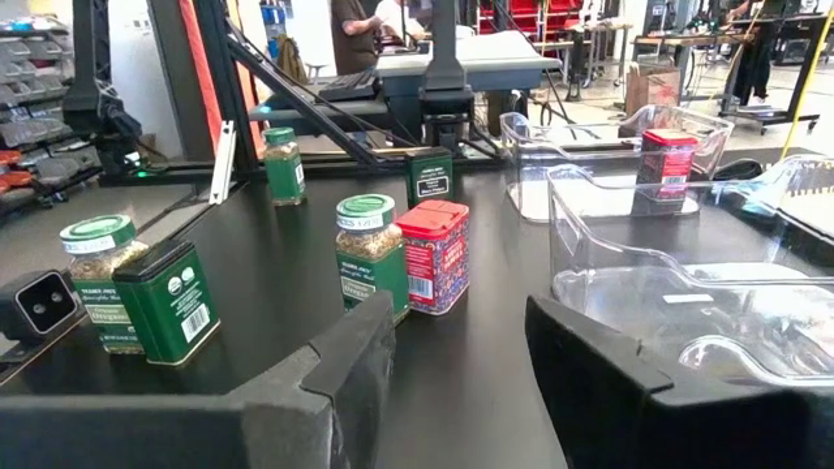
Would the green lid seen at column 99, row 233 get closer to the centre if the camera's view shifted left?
yes
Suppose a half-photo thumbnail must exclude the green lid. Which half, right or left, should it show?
right
